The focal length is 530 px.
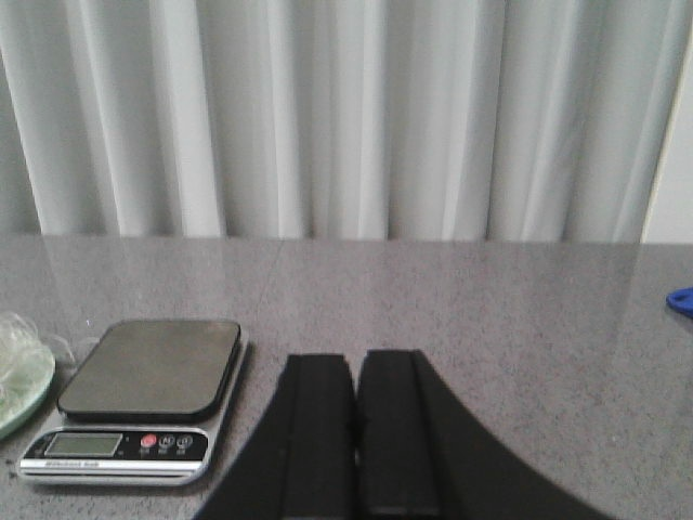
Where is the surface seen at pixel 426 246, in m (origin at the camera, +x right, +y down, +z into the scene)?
(0.127, -0.001, 0.818)

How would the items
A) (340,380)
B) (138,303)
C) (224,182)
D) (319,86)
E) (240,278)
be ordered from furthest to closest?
(224,182)
(319,86)
(240,278)
(138,303)
(340,380)

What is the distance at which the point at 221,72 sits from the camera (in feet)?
2.567

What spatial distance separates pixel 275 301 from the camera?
26.48 inches

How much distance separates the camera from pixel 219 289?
0.698 meters

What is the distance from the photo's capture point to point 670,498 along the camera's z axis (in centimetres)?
40.7

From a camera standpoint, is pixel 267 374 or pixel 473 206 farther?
pixel 473 206

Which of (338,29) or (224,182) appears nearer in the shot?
(338,29)

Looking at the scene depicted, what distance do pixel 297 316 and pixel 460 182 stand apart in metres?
0.339

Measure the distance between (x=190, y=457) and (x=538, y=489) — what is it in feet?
1.321

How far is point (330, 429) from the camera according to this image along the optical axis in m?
0.082

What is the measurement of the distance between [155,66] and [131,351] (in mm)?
458

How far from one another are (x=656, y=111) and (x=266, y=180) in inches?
22.66

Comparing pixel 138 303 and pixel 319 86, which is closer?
pixel 138 303

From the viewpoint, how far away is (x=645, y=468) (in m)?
0.434

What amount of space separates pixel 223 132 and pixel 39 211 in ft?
1.093

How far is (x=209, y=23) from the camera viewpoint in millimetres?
752

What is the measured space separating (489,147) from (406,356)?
72.7cm

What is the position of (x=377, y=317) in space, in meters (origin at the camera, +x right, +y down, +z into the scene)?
(0.041, 0.084, 0.636)

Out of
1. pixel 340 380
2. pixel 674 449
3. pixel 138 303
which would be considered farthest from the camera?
pixel 138 303

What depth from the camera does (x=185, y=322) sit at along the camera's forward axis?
0.564m

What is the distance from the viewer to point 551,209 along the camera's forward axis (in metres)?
0.830

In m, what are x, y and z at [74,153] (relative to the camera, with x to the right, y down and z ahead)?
(-0.423, -0.148, 0.845)
